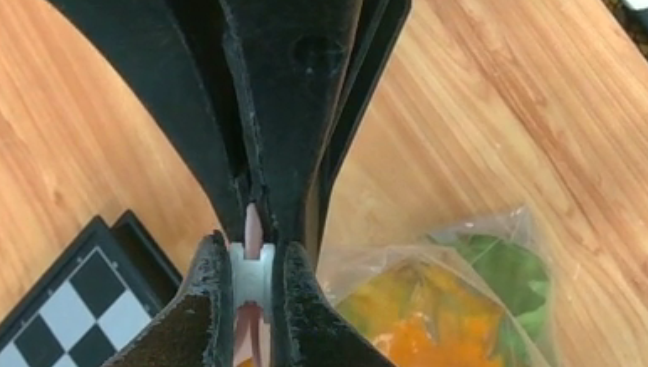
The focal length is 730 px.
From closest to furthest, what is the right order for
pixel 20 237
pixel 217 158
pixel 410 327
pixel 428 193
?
pixel 217 158 < pixel 410 327 < pixel 428 193 < pixel 20 237

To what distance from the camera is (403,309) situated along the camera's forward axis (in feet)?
0.70

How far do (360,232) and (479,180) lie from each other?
0.08 metres

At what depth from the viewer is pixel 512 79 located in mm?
408

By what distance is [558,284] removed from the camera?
40.8 cm

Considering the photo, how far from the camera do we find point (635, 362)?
1.304 ft

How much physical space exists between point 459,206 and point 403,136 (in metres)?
0.05

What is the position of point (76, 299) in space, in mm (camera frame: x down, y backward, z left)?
(78, -479, 168)

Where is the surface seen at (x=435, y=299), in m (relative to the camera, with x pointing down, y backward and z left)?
(0.034, -0.215, -0.032)

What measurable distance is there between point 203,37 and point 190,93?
0.45 inches

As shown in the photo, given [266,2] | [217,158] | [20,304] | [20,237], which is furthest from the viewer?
[20,237]

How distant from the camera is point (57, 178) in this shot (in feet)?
1.72

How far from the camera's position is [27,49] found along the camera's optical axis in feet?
1.73

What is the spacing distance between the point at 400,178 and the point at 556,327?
0.12 metres

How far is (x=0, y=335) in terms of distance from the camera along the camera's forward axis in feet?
1.66

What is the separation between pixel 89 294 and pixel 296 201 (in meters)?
0.37

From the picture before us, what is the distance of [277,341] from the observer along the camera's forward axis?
93 mm

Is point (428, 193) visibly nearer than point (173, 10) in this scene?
No

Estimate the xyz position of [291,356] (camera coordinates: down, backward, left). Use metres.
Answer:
(0.021, -0.087, 0.004)

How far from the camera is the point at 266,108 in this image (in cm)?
12.2

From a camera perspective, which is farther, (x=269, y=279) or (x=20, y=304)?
(x=20, y=304)

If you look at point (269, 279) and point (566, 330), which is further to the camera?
point (566, 330)

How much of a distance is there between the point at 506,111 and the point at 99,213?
28.8cm
